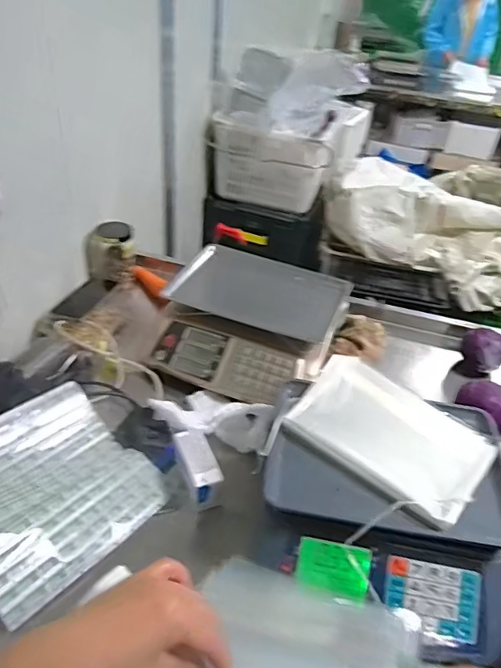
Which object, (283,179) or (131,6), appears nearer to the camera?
(131,6)

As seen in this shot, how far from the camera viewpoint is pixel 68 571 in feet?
2.15

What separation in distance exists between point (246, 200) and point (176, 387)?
41.77 inches

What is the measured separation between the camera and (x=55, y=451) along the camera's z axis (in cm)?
78.6

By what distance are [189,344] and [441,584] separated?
0.58 m

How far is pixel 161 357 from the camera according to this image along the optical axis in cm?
98.5

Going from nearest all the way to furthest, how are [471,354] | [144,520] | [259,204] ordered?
[144,520] → [471,354] → [259,204]

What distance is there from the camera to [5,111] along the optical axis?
84.2cm

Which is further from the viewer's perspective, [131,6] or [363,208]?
[363,208]

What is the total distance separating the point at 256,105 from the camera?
168.6cm

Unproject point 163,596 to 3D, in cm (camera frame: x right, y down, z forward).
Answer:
(-5.6, 17.0, 33.0)

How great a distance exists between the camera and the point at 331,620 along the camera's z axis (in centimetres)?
79.9

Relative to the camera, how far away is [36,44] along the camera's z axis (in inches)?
33.37

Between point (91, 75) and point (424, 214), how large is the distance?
1.22 m

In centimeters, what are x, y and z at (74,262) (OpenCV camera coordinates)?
(-39.7, -16.1, 115.2)

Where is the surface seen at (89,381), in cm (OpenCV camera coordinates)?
(-29.1, 8.7, 92.2)

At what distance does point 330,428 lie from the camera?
0.73 meters

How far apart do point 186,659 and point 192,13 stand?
4.974 ft

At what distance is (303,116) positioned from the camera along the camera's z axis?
1692 mm

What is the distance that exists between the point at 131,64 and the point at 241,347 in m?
0.72

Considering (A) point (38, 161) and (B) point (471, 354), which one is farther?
(B) point (471, 354)

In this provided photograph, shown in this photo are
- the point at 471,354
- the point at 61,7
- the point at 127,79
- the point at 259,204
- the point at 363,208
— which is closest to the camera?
the point at 61,7

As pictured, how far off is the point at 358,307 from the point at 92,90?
0.73 meters
